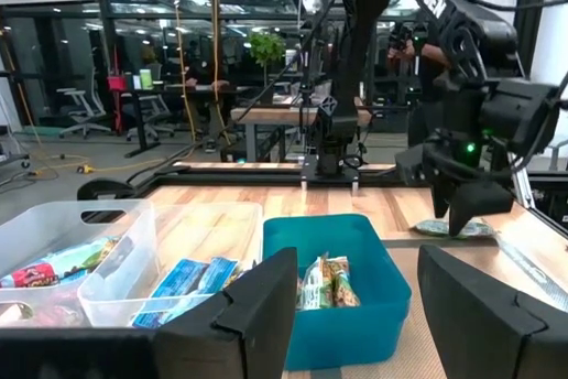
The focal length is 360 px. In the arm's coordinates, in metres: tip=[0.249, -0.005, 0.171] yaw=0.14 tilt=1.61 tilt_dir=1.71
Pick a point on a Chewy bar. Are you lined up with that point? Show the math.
Chewy bar: pixel (177, 282)
Where the gripper would land, going straight down: below the image
Offset right in the image ≈ -0.170 m
Offset up in the image ≈ 0.230 m
Image right, in the arm's axes = (cos(yaw), sin(yaw)) = (cos(0.14), sin(0.14)) = (0.990, 0.140)
Image up, in the arm's axes = (-sin(yaw), cos(yaw)) = (-0.140, 0.990)
Move = offset right × image right + offset up × image up = -0.170 × (0.990, 0.140) + 0.230 × (-0.140, 0.990) = (-0.201, 0.204) m
Target = tip + move = (0.249, -0.005) + (-0.201, 0.204) = (0.048, 0.199) m
Distance to move = √((-0.201)² + 0.204²) = 0.286 m
Lined up (within 0.02 m)? 0.286 ≥ 0.02, so no
